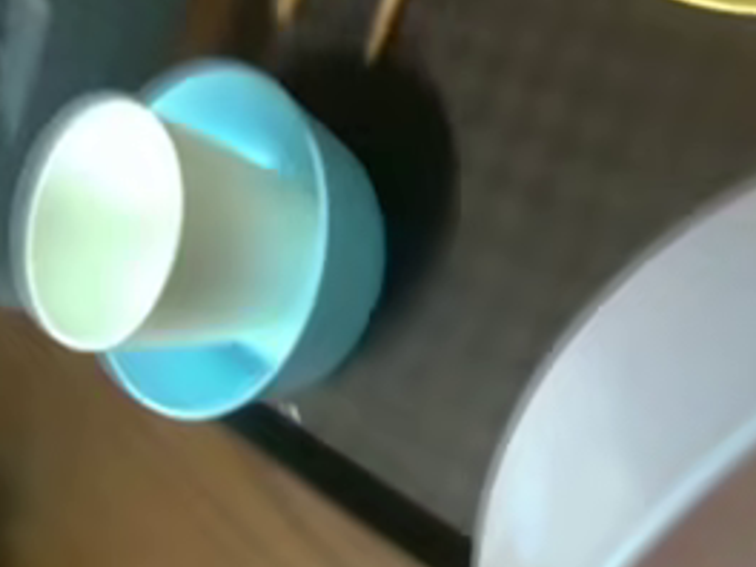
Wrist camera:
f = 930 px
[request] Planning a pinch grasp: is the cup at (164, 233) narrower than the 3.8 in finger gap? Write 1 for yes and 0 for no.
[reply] 1
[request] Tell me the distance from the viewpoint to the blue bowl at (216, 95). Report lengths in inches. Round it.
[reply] Estimated at 12 in.
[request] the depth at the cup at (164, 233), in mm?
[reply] Roughly 262 mm from the viewpoint.
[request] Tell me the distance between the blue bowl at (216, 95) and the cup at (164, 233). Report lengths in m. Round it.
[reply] Looks like 0.08 m.
